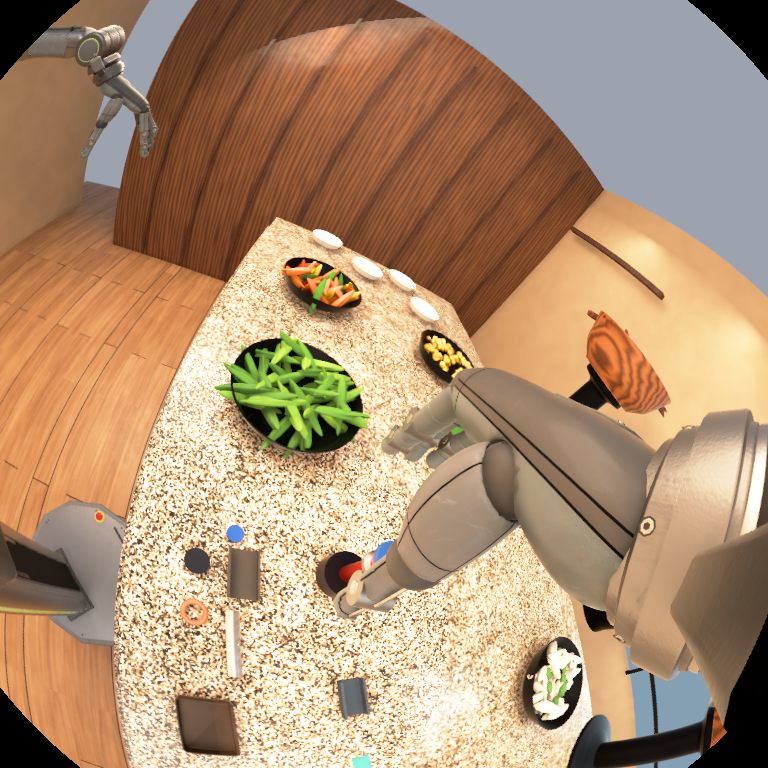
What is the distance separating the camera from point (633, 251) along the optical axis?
5.400 feet

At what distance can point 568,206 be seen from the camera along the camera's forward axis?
210.0 centimetres

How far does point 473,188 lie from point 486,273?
2.875ft

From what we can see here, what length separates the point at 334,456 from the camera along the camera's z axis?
74.0cm

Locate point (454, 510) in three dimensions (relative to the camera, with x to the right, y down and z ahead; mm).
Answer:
(21, 38, 82)

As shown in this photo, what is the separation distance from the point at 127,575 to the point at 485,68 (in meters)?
3.11

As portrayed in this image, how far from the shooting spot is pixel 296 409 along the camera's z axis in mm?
647

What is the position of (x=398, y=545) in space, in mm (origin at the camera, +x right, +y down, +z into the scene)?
(6, 62, 102)

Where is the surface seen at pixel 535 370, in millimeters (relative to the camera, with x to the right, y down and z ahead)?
(1333, -119, 2362)

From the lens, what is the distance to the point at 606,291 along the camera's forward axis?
1.86 metres

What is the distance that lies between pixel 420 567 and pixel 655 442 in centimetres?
213.3

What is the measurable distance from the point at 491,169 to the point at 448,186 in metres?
0.42

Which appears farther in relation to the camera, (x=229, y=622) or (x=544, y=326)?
(x=544, y=326)

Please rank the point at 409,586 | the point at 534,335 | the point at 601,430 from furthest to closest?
the point at 534,335 > the point at 409,586 > the point at 601,430

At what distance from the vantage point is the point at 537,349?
239.7cm

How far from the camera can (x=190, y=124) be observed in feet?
4.14

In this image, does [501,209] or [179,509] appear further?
[501,209]

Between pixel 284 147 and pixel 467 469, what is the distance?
8.122 ft

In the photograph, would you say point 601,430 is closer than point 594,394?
Yes

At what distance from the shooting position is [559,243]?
2382mm

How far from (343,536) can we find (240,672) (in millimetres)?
382

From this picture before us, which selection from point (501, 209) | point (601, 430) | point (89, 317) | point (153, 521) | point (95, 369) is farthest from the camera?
point (501, 209)

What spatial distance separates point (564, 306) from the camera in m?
2.23
